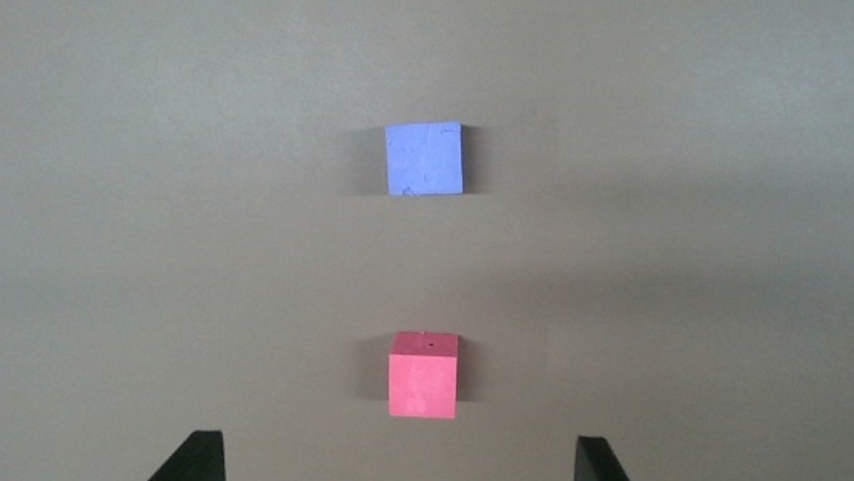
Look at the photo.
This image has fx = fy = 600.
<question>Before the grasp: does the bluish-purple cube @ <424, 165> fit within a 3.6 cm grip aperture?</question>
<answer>no</answer>
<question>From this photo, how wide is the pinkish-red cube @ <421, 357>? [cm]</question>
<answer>6.2 cm</answer>
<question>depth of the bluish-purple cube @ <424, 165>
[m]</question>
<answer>0.493 m</answer>
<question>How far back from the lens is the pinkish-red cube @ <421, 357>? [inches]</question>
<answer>20.8 in</answer>
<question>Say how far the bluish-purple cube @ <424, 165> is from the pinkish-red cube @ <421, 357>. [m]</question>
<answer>0.169 m</answer>
